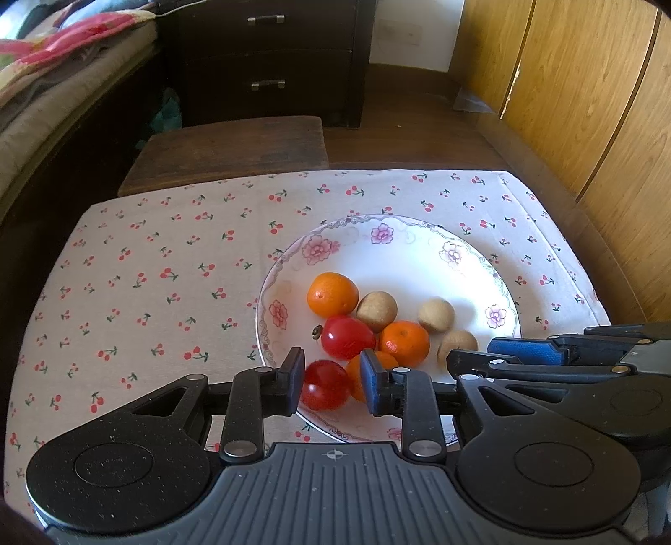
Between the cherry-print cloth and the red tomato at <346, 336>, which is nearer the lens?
The red tomato
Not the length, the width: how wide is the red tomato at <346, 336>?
1.4 inches
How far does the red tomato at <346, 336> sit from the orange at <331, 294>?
1.3 inches
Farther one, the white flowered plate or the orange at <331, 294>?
The white flowered plate
